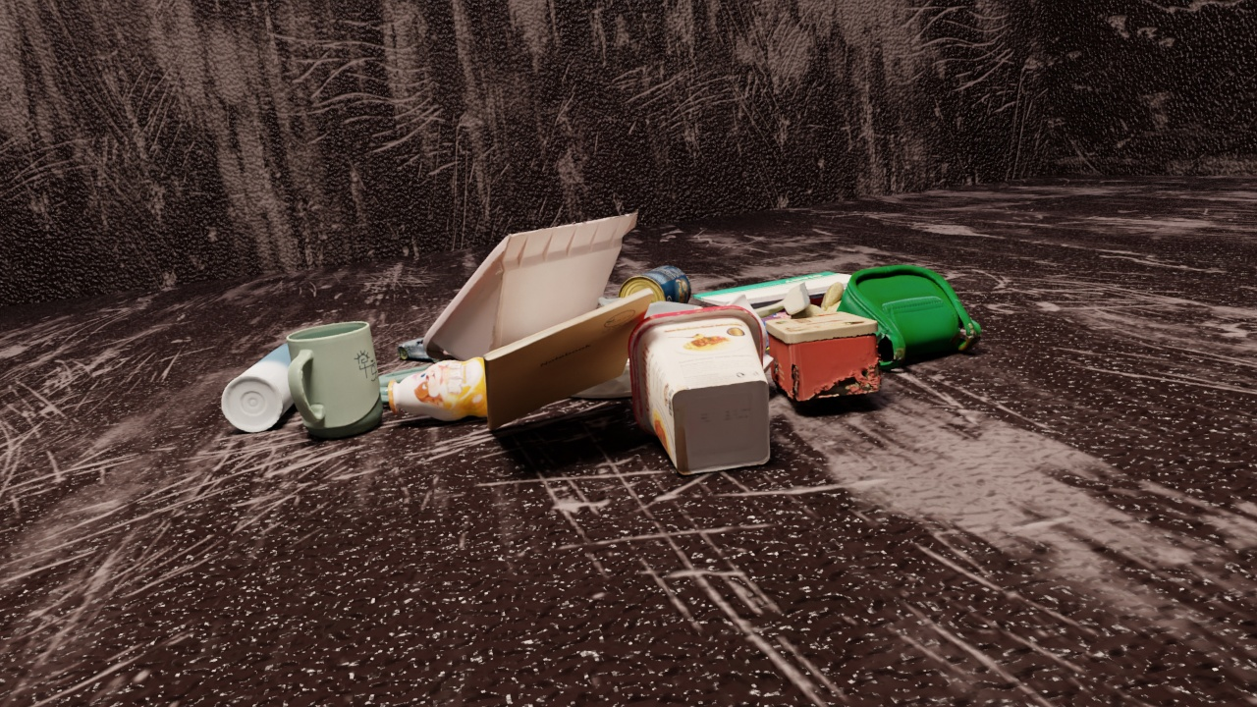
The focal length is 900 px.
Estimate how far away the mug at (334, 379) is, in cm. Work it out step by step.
Edge pixels: (335, 323), (335, 438)
Physical size ≈ 11.7 cm
Apparent size = 438 - 323 = 115 px
Distance = focal length · physical size / apparent size = 900 · 11.7 / 115 = 91.6 cm
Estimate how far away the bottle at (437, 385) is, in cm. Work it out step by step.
Edge pixels: (387, 396), (485, 387)
Physical size ≈ 10.2 cm
Apparent size = √((485 - 387)² + (396 - 387)²) = 98 px
Distance = focal length · physical size / apparent size = 900 · 10.2 / 98 = 93.7 cm
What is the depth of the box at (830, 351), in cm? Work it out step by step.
Edge pixels: (770, 354), (878, 354)
Physical size ≈ 10.6 cm
Apparent size = 878 - 770 = 108 px
Distance = focal length · physical size / apparent size = 900 · 10.6 / 108 = 88.3 cm
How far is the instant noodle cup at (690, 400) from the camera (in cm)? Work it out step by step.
Edge pixels: (699, 307), (699, 473)
Physical size ≈ 13.7 cm
Apparent size = 473 - 307 = 166 px
Distance = focal length · physical size / apparent size = 900 · 13.7 / 166 = 74.3 cm
